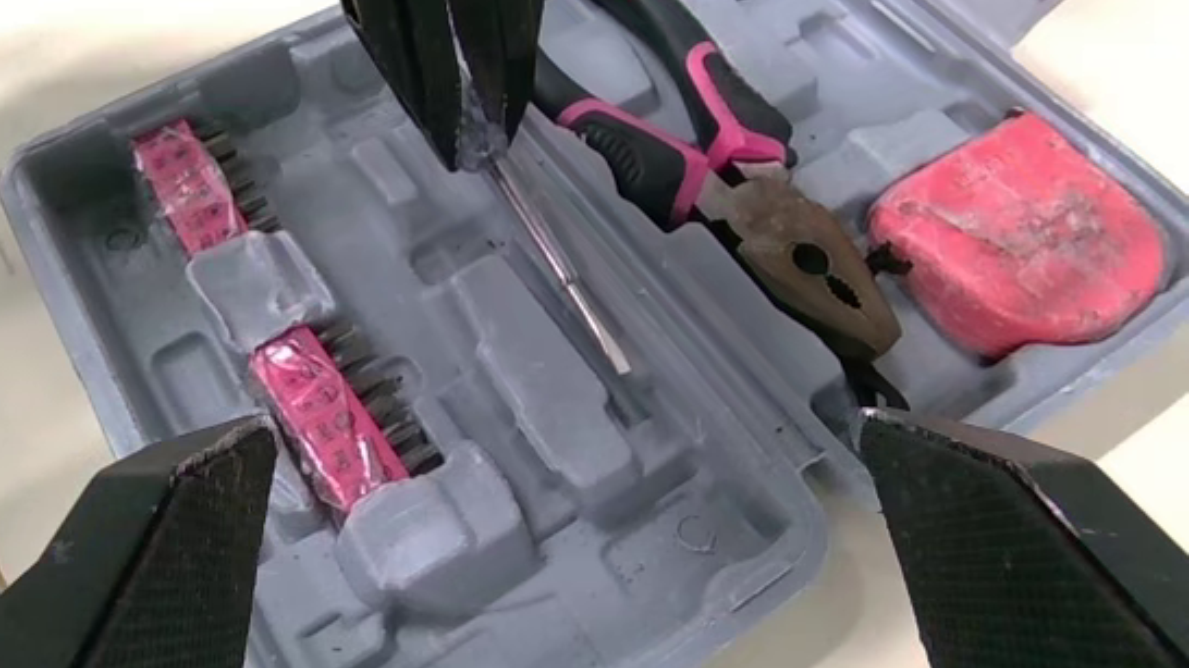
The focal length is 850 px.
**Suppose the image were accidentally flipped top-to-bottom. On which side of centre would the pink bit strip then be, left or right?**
left

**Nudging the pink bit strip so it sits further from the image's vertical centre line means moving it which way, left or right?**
left

